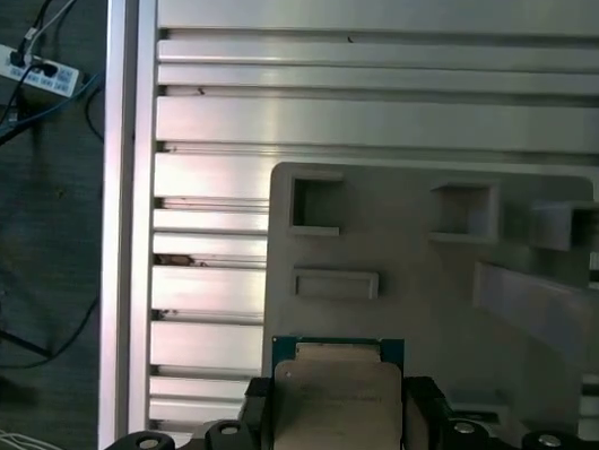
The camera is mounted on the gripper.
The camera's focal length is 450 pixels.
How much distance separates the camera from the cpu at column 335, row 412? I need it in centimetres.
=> 14.9cm
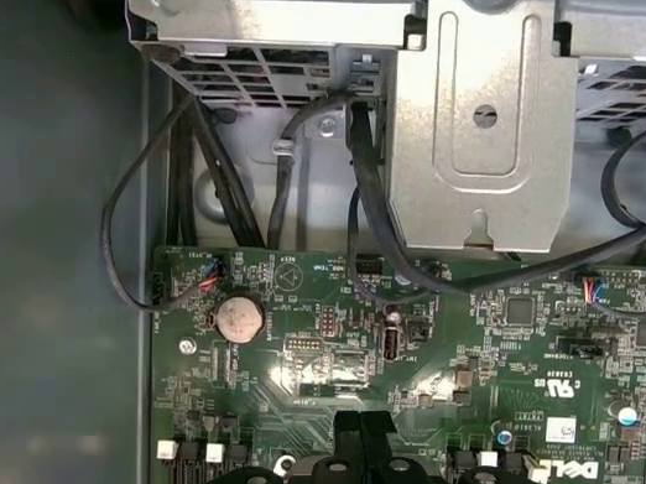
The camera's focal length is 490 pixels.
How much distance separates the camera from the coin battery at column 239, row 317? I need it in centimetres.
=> 21.3cm
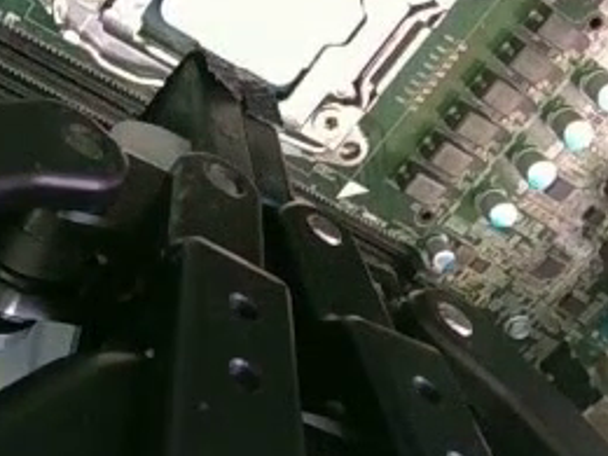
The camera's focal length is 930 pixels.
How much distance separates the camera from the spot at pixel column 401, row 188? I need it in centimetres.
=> 25.6cm
